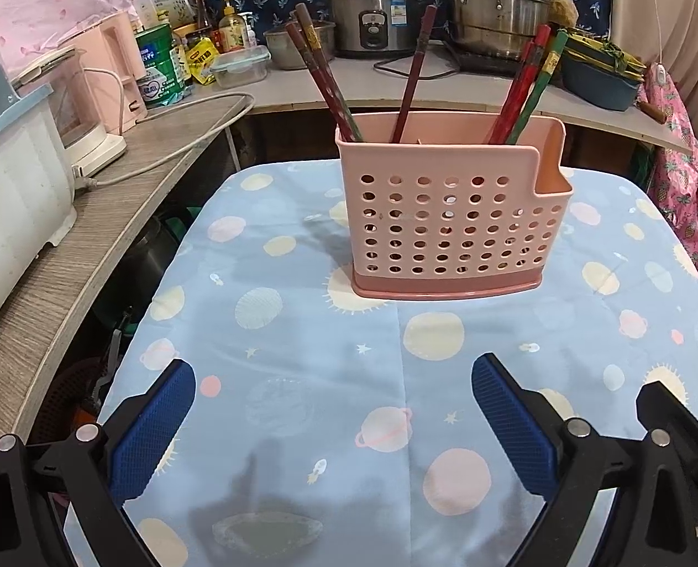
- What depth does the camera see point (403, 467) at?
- about 20.8 cm
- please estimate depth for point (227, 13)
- about 72.3 cm
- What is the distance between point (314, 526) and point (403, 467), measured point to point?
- about 7.3 cm
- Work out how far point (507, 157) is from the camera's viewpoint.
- about 19.5 cm
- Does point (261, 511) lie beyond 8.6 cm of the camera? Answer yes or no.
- yes
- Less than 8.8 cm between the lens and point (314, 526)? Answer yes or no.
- no
